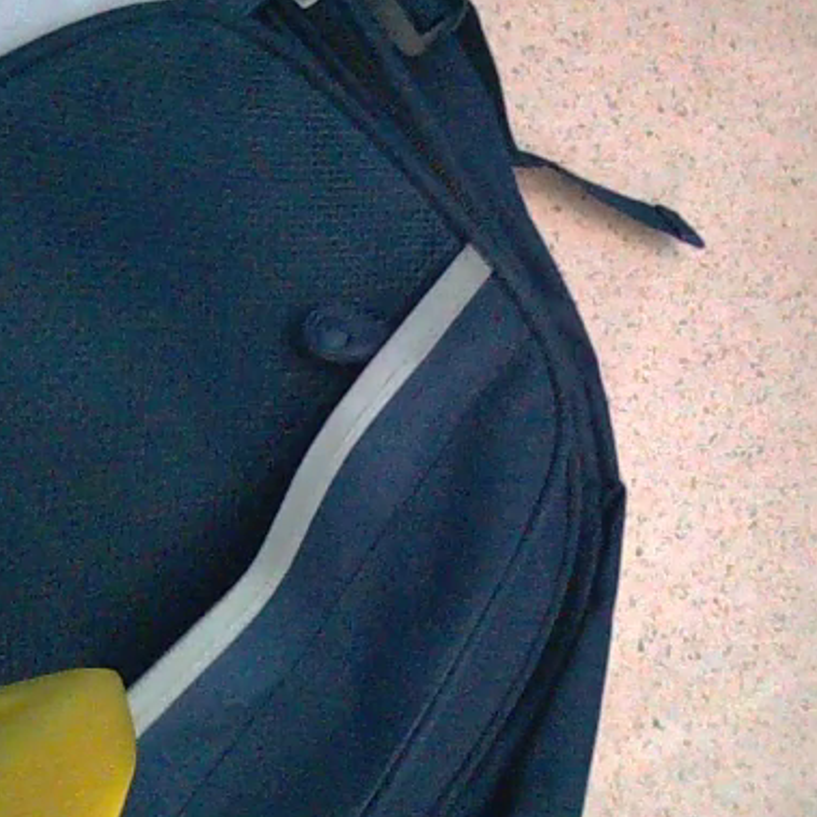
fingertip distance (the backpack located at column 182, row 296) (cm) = 12.6
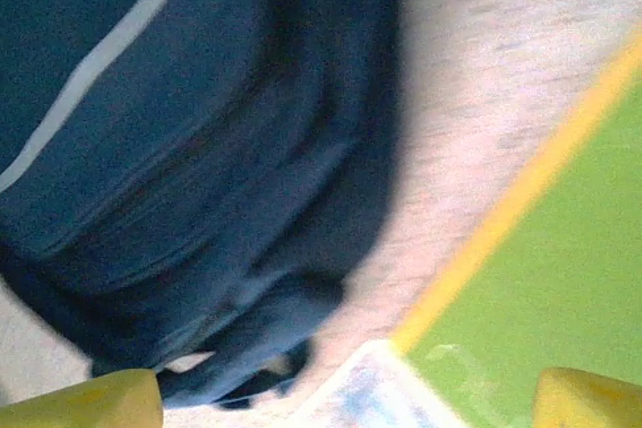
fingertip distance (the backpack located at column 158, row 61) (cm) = 16.9
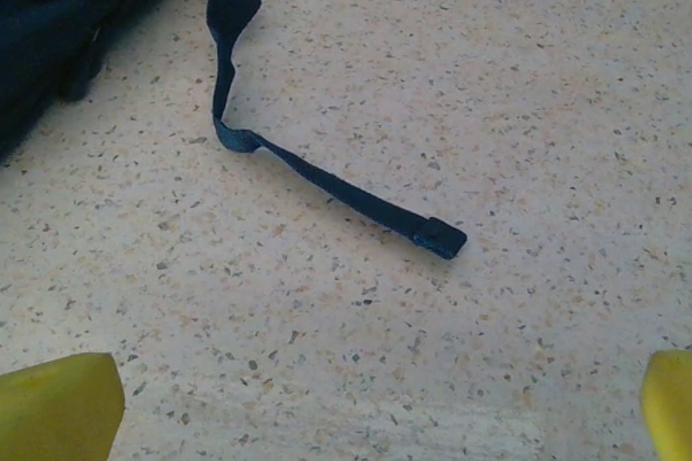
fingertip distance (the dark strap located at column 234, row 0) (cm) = 22.4
